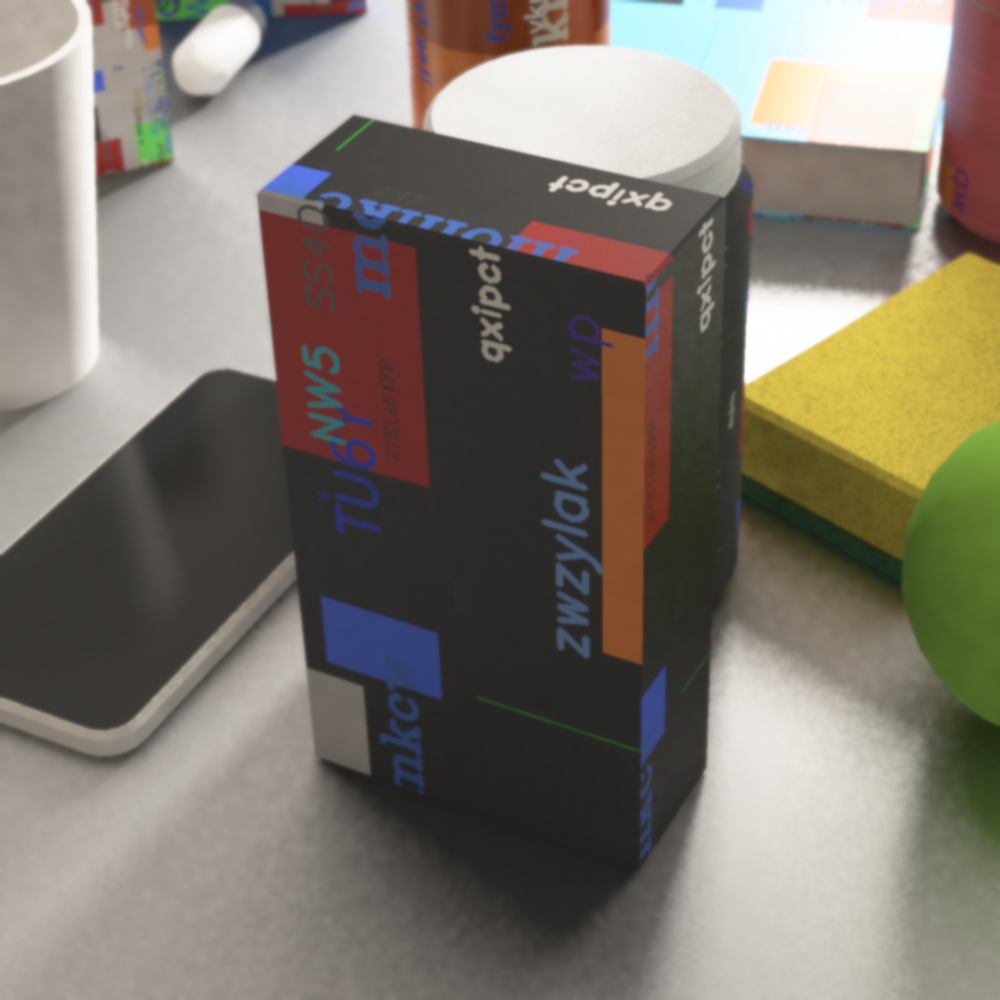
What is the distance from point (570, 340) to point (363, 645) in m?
0.112

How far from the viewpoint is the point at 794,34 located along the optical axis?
2.643 ft

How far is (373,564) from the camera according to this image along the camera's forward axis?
50.6 cm

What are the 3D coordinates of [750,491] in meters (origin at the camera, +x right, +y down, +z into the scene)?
(0.069, -0.002, 0.632)

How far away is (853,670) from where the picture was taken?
575 millimetres

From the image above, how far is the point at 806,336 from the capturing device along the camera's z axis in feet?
2.300

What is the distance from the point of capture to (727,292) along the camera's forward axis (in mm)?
535

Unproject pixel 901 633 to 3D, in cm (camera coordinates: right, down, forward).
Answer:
(10.3, 3.4, 58.6)

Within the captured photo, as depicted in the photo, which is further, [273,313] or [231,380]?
[231,380]

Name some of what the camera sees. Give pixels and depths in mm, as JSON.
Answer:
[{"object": "sponge", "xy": [876, 411], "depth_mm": 612}, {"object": "plug", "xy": [218, 47], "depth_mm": 835}]

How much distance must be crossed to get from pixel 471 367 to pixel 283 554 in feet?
0.527

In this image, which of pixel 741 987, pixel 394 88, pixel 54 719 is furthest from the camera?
pixel 394 88

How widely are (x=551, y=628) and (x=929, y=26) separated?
398 millimetres

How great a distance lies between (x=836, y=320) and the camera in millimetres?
708

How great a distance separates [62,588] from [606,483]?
0.641 feet

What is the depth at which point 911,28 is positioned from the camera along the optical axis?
0.807 metres

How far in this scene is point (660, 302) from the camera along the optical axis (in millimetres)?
437

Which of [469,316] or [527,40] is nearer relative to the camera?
[469,316]
